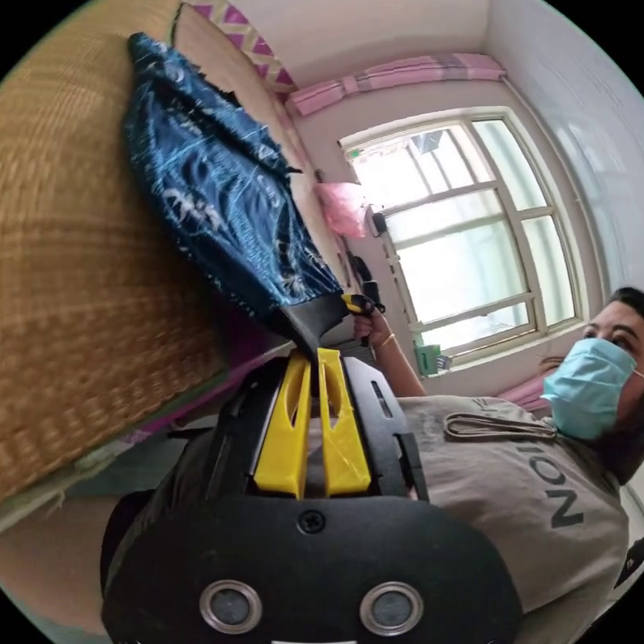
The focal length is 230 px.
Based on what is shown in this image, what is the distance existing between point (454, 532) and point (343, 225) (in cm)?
136.3

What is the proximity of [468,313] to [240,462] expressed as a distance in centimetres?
219.6

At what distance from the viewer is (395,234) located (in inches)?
72.28

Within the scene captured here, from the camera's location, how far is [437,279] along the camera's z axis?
1834mm

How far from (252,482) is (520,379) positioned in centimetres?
246.6

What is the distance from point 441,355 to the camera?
1.833 metres

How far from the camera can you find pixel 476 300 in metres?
1.769

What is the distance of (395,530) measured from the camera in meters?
0.038

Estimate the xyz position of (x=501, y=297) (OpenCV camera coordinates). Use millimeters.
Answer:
(1609, -260, 1684)

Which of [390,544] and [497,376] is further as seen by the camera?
[497,376]

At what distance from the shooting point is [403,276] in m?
1.818

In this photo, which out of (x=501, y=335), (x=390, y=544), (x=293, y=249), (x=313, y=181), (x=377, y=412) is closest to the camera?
(x=390, y=544)

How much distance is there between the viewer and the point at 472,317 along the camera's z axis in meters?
1.799

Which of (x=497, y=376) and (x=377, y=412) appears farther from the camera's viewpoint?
(x=497, y=376)

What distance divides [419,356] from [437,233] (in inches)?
41.82

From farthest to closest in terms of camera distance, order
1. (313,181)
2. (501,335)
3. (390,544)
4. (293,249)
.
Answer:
(501,335), (313,181), (293,249), (390,544)

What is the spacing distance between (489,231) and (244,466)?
2313 mm

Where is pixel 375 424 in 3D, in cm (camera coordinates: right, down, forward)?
(2.0, 3.7, 7.6)

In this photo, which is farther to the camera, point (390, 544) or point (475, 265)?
point (475, 265)

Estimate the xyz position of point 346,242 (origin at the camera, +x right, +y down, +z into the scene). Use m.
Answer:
(0.185, -0.609, 1.692)

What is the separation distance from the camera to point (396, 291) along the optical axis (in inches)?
70.88

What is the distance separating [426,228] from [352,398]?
81.39 inches

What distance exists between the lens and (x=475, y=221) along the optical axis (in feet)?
5.334
